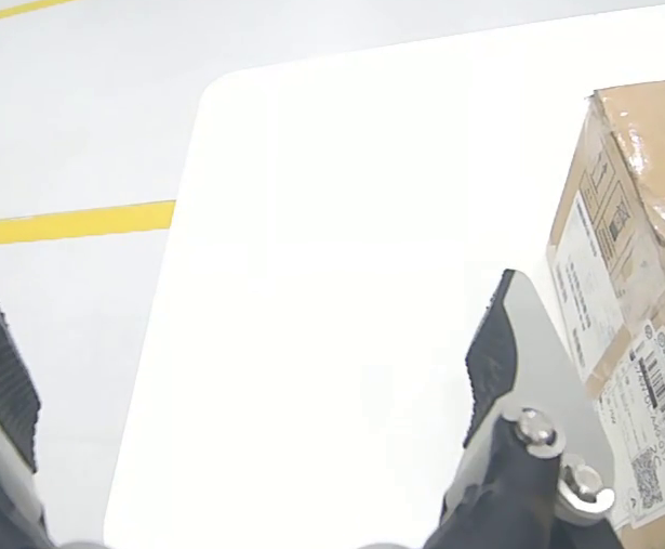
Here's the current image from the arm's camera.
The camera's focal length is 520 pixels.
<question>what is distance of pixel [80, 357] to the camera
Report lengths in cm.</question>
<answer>114.3 cm</answer>
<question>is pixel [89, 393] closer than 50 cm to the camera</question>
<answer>No</answer>
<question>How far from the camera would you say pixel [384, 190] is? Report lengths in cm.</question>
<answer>52.0 cm</answer>
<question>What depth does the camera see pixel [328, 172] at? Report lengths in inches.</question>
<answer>21.3 in</answer>
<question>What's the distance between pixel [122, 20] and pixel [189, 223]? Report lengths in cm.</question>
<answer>191.5 cm</answer>
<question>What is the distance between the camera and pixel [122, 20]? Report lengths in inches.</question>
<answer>78.3 in</answer>
